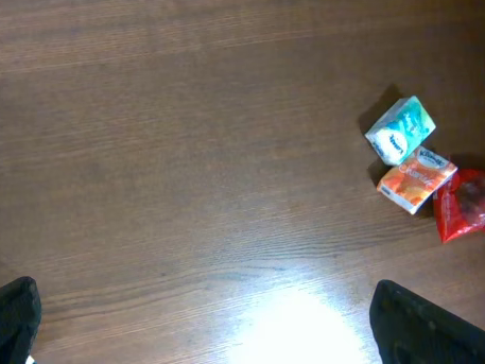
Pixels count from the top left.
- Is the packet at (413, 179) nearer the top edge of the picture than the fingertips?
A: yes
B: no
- A
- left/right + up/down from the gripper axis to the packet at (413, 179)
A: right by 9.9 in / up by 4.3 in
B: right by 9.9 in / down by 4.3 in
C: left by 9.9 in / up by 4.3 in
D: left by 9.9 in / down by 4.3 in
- B
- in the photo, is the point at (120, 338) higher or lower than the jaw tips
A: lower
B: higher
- A
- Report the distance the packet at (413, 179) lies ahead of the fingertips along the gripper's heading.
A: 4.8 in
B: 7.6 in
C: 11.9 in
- C
